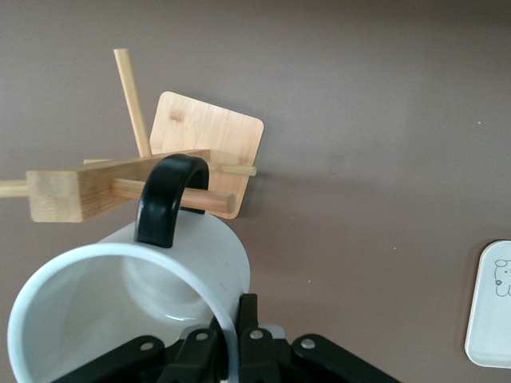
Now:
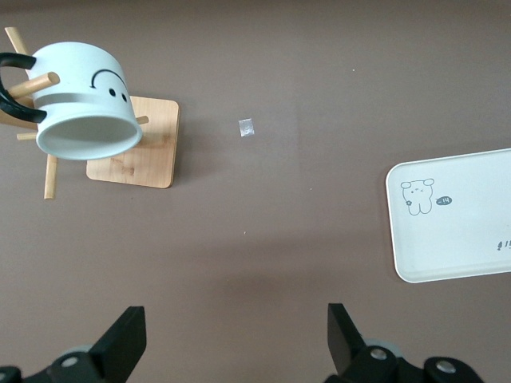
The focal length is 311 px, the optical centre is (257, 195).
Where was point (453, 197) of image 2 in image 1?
out of view
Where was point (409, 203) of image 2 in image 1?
[499, 282]
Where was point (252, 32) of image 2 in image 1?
[371, 51]
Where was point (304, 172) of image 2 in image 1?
[392, 229]
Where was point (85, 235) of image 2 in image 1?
hidden
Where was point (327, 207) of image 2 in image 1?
[407, 271]
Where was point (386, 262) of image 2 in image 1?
[454, 338]
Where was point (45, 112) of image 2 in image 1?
moved
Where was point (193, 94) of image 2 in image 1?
[283, 114]
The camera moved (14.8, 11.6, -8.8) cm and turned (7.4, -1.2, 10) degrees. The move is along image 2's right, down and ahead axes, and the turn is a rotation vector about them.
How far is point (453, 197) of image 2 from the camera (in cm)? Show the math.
In image 1: out of view, so can't triangulate
Depth by eye ≈ 54.9 cm
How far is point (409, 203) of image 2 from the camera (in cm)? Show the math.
In image 1: (499, 282)
Lens distortion: small
With the camera's turn undone = (499, 282) rotated by (-7.4, 1.2, -10) degrees = (535, 282)
Disparity in x = 535 − 409 = 126 px
Pixels from centre = 535 − 257 = 278 px
Depth = (focal length × move right − pixels from centre × move ahead) ÷ disparity = (311 × 14.8 − 278 × (-8.8)) ÷ 126 = (4602.8 − (-2446.4)) ÷ 126 = 7049.2 ÷ 126 = 55.9 cm
